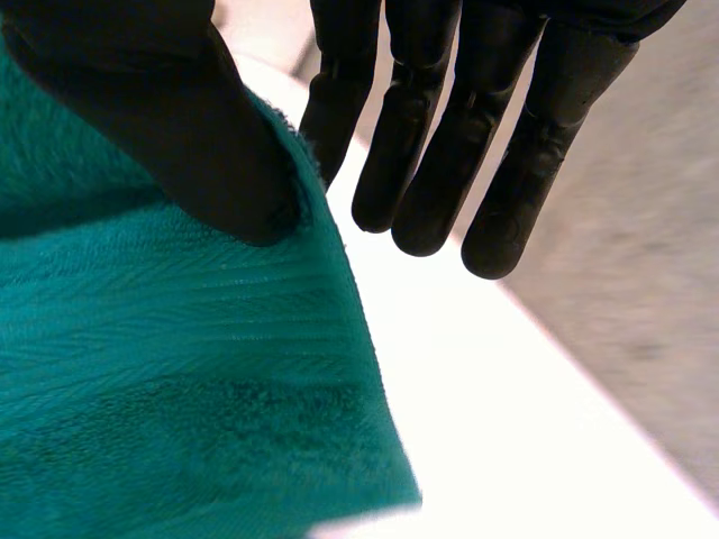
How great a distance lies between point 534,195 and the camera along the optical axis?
0.117 m

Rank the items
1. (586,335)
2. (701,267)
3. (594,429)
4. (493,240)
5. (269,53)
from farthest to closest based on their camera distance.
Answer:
(269,53) > (586,335) > (701,267) > (594,429) > (493,240)

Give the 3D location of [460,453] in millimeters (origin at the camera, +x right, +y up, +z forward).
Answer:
(68, -121, 285)

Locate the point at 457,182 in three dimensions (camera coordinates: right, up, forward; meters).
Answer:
(0.029, 0.024, 0.127)

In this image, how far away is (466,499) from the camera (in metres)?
0.258

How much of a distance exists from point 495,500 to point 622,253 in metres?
0.389

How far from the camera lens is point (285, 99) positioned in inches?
27.62

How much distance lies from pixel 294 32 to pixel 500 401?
757 millimetres

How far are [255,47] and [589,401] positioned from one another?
0.769 m

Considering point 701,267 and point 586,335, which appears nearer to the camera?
point 701,267

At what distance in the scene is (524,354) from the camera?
454mm

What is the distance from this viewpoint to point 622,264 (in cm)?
53.4

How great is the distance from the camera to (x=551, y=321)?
58.7cm

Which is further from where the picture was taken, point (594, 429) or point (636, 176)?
point (636, 176)

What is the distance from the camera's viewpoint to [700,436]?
0.485 m

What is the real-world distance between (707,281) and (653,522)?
0.273 meters

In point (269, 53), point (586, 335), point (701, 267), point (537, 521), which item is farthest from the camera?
point (269, 53)

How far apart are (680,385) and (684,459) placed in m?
0.079

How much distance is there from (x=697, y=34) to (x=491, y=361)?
1.422ft

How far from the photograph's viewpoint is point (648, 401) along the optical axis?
516mm

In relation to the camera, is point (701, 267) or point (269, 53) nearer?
point (701, 267)

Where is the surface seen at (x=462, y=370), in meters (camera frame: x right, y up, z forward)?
(0.087, -0.085, 0.362)

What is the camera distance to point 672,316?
0.500 metres
